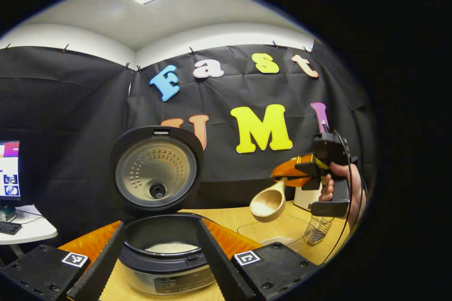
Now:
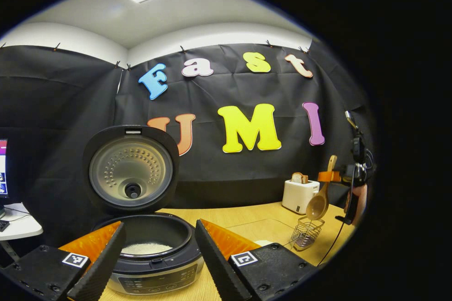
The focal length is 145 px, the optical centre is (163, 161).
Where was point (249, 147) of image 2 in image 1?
[262, 147]
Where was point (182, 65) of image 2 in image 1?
[193, 66]
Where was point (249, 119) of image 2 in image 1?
[261, 120]
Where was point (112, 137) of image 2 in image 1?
[140, 138]
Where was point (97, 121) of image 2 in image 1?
[110, 123]
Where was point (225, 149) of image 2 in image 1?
[238, 149]
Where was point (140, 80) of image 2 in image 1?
[151, 82]
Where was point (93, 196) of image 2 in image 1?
[117, 197]
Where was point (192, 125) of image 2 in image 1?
[206, 126]
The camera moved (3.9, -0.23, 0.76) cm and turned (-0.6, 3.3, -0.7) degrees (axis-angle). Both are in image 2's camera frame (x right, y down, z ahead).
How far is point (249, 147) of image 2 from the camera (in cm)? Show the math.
Match in image 1: (262, 147)
Lens distortion: too large to triangulate
Depth by eye ~ 65.5 cm
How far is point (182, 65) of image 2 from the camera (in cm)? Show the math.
Match in image 1: (193, 66)
Lens distortion: too large to triangulate
Depth by eye ~ 81.8 cm
